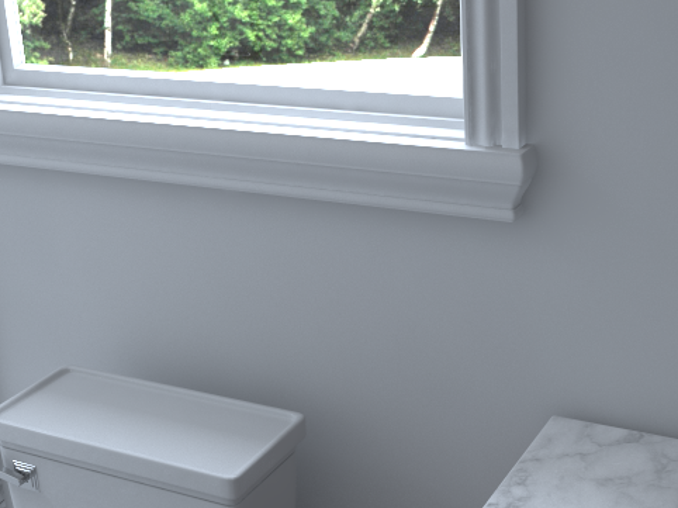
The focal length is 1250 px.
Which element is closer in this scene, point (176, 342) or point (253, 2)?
point (176, 342)

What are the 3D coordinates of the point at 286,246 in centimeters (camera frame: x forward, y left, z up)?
(180, 8, 1)

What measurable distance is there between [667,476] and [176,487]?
2.11 ft

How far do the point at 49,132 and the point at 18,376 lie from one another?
20.1 inches

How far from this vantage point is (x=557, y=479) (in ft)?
4.98

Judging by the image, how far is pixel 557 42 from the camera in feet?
4.93

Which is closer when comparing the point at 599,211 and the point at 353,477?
the point at 599,211

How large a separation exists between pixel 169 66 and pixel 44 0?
1539 mm

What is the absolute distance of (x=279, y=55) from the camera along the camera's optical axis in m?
13.7

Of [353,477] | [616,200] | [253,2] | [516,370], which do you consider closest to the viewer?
[616,200]

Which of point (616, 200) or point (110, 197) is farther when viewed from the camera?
point (110, 197)

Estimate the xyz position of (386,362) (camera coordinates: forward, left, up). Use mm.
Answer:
(1786, -67, -154)

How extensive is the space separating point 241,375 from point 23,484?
1.18 feet

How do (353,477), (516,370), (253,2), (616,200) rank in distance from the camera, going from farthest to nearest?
(253,2) > (353,477) > (516,370) > (616,200)

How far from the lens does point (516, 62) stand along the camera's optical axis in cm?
151

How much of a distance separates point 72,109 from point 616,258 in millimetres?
851

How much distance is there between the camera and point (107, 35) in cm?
1365

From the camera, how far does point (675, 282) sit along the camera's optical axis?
1.54 meters

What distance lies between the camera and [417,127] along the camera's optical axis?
65.0 inches

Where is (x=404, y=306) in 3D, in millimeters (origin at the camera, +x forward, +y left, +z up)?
(1738, -91, -72)

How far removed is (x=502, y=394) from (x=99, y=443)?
1.84 feet

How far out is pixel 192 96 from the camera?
184 cm

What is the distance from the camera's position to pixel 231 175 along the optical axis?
1.77 meters
